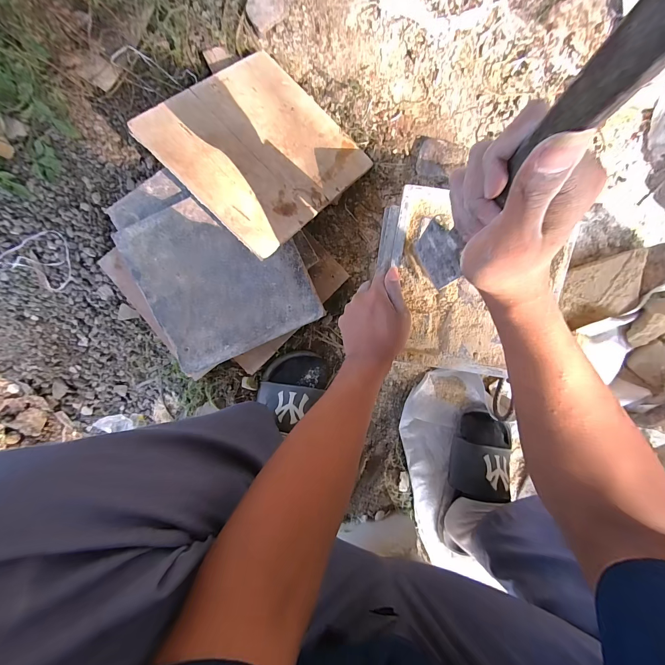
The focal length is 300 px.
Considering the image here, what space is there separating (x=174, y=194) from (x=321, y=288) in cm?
26.8

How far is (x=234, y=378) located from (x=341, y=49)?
568 mm

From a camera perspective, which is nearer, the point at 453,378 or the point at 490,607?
the point at 490,607

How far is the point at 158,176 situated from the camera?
18.25 inches

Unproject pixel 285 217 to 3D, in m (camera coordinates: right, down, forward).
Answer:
(-0.067, -0.164, 0.428)

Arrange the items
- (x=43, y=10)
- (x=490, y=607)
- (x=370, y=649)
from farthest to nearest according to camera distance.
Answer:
(x=43, y=10)
(x=490, y=607)
(x=370, y=649)

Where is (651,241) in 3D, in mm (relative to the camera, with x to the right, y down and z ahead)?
(533, -153, 502)

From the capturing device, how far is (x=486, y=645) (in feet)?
1.036

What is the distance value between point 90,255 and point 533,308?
64.4cm

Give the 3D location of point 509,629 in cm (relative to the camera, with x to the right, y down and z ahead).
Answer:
(19.5, 32.6, 32.9)

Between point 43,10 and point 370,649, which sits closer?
point 370,649

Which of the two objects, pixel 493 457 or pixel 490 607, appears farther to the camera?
pixel 493 457

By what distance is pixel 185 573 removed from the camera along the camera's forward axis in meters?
0.181

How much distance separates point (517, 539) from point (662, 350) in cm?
40.6

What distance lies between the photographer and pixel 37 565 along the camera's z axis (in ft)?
0.450

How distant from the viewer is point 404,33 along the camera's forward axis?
0.468 meters

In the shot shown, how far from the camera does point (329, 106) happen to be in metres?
0.493

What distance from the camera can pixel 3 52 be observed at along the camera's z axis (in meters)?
0.440

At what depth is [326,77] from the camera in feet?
1.587

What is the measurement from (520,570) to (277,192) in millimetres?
631

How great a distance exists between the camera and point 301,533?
20.9 centimetres

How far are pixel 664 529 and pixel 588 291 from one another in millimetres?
389

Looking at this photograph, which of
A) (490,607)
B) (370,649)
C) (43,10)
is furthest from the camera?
(43,10)
